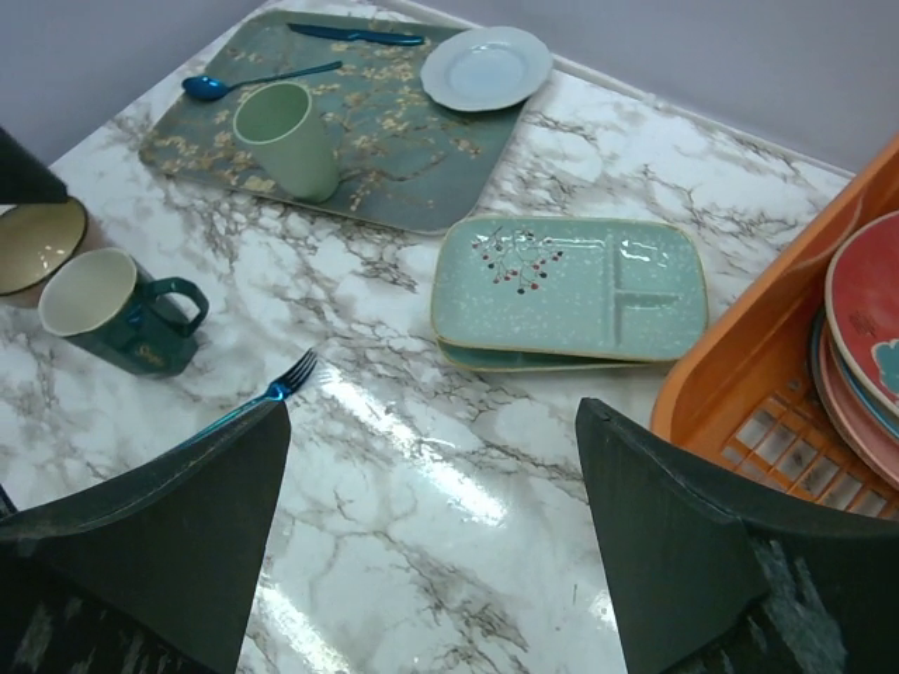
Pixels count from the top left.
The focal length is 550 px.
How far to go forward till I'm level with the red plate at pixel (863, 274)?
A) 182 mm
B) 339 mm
A
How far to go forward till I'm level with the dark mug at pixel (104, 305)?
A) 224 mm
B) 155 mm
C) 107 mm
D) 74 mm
A
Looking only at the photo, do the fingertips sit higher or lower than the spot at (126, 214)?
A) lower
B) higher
A
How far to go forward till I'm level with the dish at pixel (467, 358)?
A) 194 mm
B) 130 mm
A
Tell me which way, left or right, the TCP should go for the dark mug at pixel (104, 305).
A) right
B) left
B
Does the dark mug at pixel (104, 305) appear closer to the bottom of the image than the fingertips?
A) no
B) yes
A
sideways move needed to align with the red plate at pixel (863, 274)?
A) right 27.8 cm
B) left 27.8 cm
A
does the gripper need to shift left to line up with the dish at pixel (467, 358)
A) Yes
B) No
B
